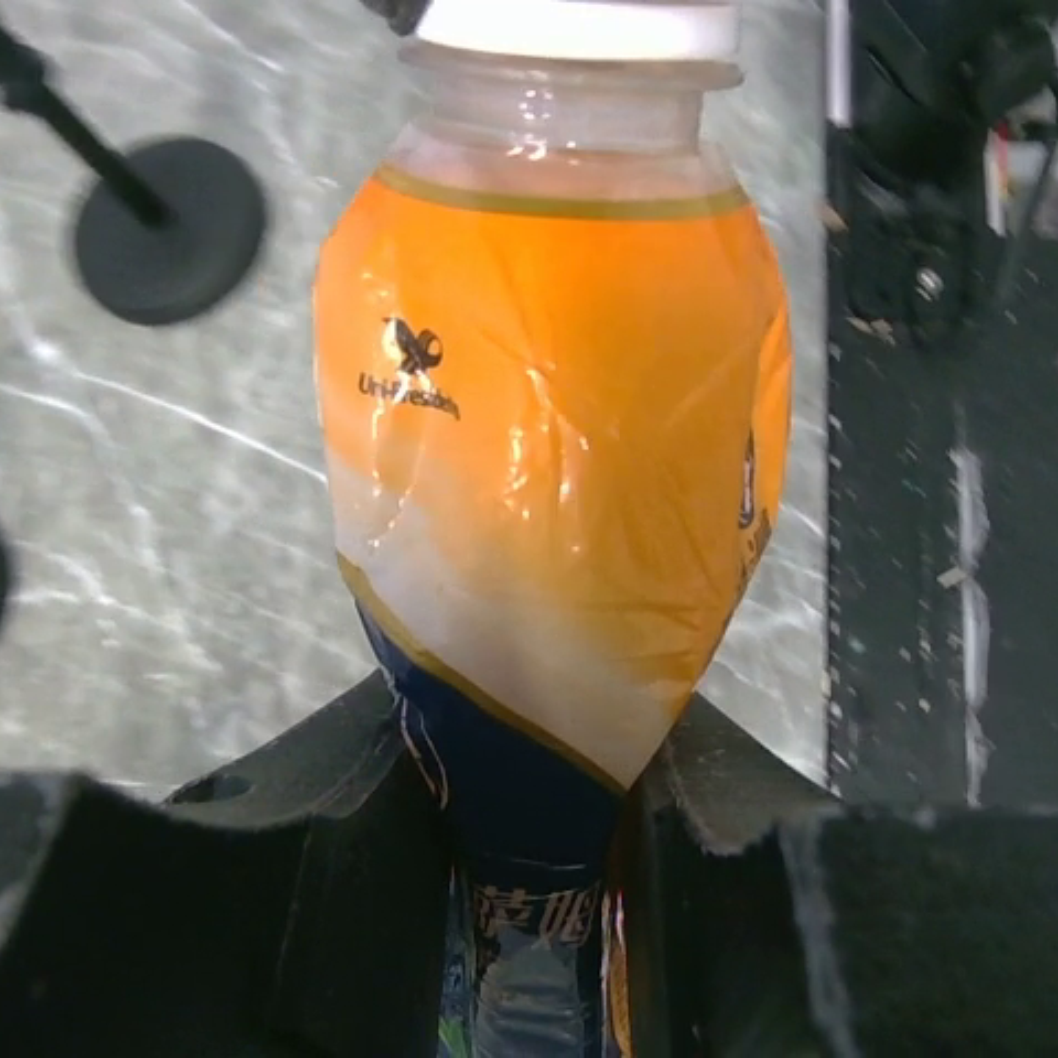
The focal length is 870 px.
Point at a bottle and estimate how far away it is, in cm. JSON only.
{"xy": [552, 325], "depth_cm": 7.5}
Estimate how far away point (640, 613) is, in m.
0.08
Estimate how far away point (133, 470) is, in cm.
46.3
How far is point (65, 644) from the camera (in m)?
0.44
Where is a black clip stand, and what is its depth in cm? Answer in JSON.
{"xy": [170, 225], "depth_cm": 47.5}
